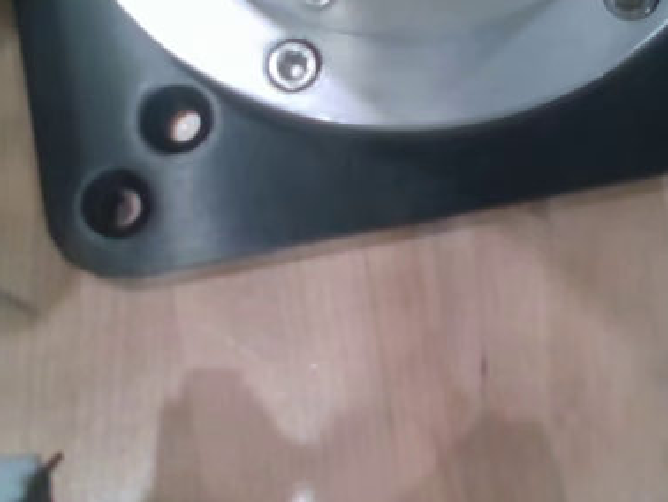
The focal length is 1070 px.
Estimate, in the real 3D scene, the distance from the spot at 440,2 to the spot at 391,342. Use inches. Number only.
2.2
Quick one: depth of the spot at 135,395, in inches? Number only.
7.2
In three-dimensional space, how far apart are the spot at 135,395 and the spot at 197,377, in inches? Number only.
0.4
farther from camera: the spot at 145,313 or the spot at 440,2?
spot at 145,313
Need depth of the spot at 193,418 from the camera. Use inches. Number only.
7.1
